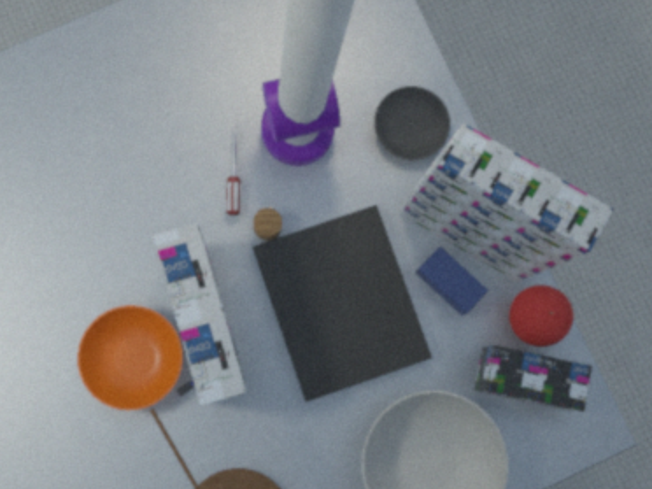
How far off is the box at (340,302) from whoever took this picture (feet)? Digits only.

4.1

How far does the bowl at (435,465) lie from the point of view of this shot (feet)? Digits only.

4.0

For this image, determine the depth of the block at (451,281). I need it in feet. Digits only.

4.1

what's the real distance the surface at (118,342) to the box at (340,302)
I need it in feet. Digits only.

1.0

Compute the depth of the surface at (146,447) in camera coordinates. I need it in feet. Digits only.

4.0

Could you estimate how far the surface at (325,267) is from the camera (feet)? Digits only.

4.1

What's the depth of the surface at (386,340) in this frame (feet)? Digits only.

4.1

